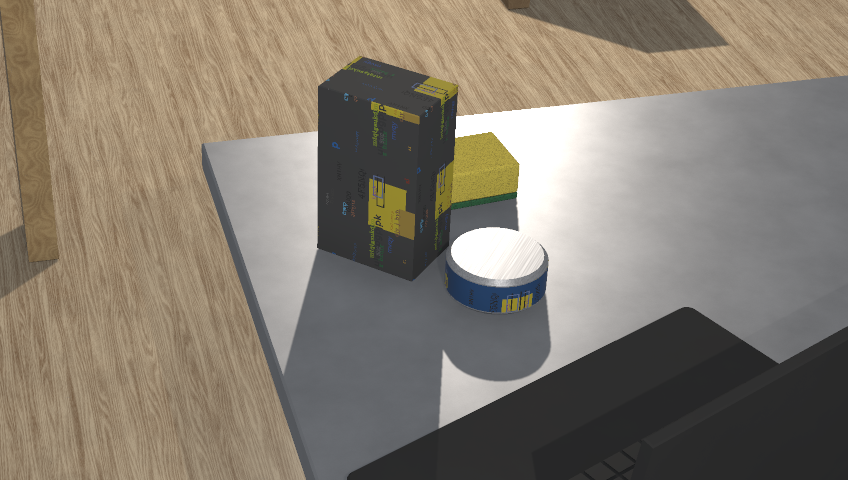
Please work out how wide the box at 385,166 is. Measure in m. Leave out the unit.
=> 0.11
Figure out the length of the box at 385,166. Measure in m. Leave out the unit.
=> 0.17
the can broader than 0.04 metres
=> Yes.
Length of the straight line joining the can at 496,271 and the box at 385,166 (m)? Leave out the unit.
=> 0.12
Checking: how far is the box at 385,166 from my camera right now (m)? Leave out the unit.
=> 1.32
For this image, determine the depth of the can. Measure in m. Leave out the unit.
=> 1.32
